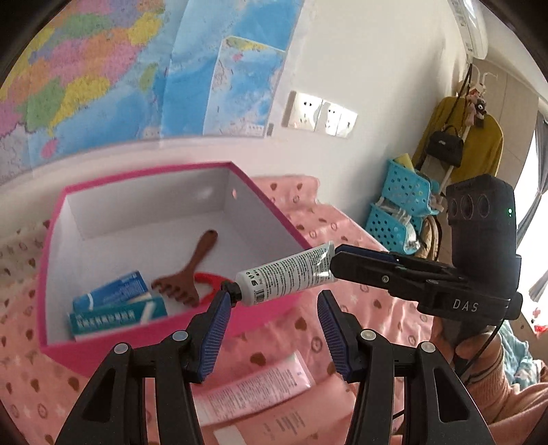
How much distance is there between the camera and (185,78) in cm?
23.0

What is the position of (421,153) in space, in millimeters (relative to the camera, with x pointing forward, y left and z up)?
(899, -823, 491)

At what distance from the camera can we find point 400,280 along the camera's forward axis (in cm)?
11.4

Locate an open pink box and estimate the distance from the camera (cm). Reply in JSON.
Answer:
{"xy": [260, 201], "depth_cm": 29.4}

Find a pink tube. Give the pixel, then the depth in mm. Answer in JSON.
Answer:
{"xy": [254, 392], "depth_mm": 171}

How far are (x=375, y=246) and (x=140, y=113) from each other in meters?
0.538

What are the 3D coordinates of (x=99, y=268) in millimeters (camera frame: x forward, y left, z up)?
(232, 260, -41)

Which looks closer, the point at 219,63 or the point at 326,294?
the point at 326,294

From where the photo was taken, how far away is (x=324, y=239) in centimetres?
42.8

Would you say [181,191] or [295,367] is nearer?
[295,367]

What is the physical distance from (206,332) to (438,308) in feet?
0.409

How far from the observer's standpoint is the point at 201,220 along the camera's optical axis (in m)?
0.369

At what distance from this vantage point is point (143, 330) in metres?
0.121

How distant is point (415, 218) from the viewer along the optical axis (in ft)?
3.104

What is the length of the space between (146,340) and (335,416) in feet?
0.692

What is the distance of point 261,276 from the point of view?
0.134m

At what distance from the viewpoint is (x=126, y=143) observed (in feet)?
0.796

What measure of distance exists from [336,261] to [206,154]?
0.318 meters
